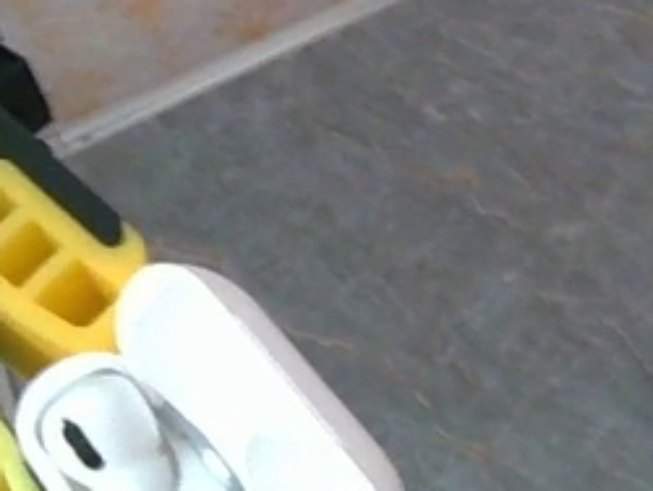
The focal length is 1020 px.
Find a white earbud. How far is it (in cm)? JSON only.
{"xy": [100, 432], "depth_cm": 14.7}
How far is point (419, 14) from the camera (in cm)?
72.6
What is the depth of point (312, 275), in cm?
59.0
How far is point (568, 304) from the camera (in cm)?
55.7
